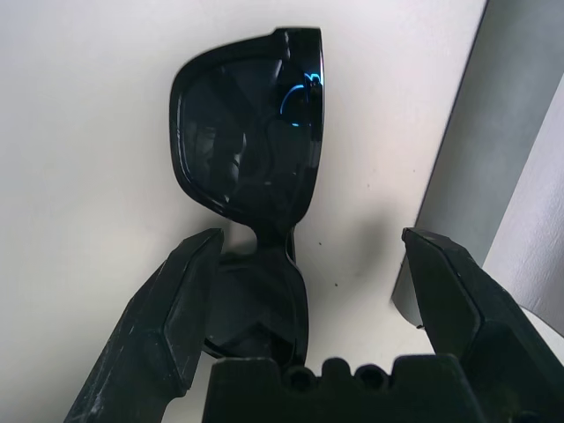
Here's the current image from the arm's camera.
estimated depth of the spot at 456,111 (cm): 14.6
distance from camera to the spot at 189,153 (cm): 12.3
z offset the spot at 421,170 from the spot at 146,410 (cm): 7.9
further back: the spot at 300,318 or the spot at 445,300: spot at 300,318
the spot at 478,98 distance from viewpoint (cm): 13.6
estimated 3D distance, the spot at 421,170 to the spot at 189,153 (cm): 10.0
